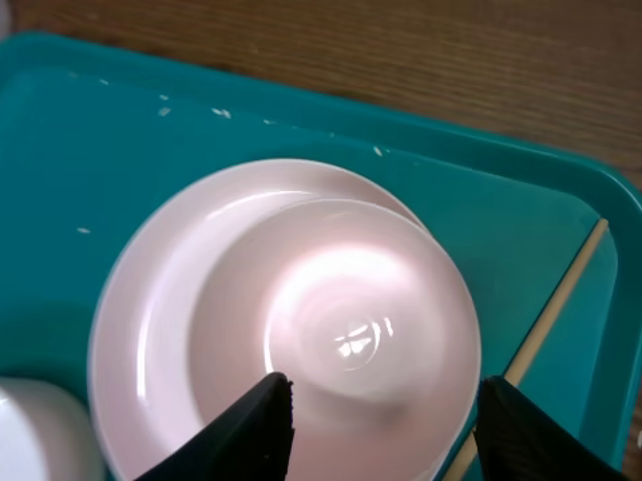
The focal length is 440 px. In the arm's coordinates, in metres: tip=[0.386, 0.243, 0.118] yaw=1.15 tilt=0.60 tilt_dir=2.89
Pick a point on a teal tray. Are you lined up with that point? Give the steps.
Teal tray: pixel (99, 124)
Spot straight below the gripper: (411, 350)
Error right in the image ≈ -0.191 m
Error up in the image ≈ 0.129 m
Image right, in the arm's axes = (cos(yaw), sin(yaw)) = (cos(1.15), sin(1.15)) = (0.408, 0.913)
Image up, in the arm's axes = (-sin(yaw), cos(yaw)) = (-0.913, 0.408)
Move = error right * image right + error up * image up = -0.191 * (0.408, 0.913) + 0.129 * (-0.913, 0.408) = (-0.196, -0.122) m
Goal = tip + move = (0.386, 0.243) + (-0.196, -0.122) = (0.190, 0.121) m
Distance to move = sqrt((-0.196)^2 + (-0.122)^2) = 0.231 m
Lined up (within 0.02 m)? 0.231 >= 0.02, so no
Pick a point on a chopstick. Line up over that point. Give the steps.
Chopstick: pixel (524, 356)
Spot straight below the gripper: (411, 350)
Error right in the image ≈ 0.054 m
Error up in the image ≈ -0.002 m
Image right, in the arm's axes = (cos(yaw), sin(yaw)) = (cos(1.15), sin(1.15)) = (0.408, 0.913)
Image up, in the arm's axes = (-sin(yaw), cos(yaw)) = (-0.913, 0.408)
Move = error right * image right + error up * image up = 0.054 * (0.408, 0.913) + (-0.002) * (-0.913, 0.408) = (0.024, 0.048) m
Goal = tip + move = (0.386, 0.243) + (0.024, 0.048) = (0.410, 0.291) m
Distance to move = sqrt(0.024^2 + 0.048^2) = 0.054 m
Already lined up (within 0.02 m)? 0.054 >= 0.02, so no
